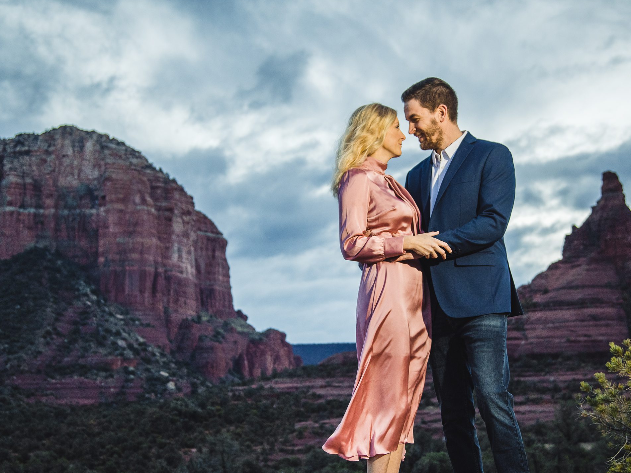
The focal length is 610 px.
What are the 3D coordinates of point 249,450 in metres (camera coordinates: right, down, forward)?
(-2.69, 8.82, 24.92)

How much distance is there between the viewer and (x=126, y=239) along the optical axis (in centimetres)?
7071

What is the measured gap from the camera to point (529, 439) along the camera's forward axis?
73.7ft

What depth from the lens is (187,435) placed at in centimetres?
2850

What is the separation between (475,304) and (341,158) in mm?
1135

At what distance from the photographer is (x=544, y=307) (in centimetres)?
5376

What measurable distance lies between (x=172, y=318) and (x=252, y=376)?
1300 cm

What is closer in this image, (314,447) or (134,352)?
(314,447)

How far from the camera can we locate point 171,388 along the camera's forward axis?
53.4 m

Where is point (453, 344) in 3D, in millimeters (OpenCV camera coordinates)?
(797, 624, 3498)

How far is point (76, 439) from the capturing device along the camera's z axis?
27993 mm

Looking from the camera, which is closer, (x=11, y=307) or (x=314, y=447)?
(x=314, y=447)

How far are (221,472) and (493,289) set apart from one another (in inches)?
534

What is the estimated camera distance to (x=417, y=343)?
339cm

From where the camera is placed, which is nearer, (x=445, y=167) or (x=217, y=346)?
(x=445, y=167)

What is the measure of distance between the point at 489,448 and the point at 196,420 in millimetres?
17695

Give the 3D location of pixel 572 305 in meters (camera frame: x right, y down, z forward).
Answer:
(22.44, 6.06, 52.73)

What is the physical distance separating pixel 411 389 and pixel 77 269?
2682 inches

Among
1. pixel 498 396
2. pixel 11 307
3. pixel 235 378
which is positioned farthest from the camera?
pixel 235 378

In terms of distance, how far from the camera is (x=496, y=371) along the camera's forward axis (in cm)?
323

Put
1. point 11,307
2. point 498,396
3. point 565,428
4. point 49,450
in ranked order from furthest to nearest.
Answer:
1. point 11,307
2. point 49,450
3. point 565,428
4. point 498,396

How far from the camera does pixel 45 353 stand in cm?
4988

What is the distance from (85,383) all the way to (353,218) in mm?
49383
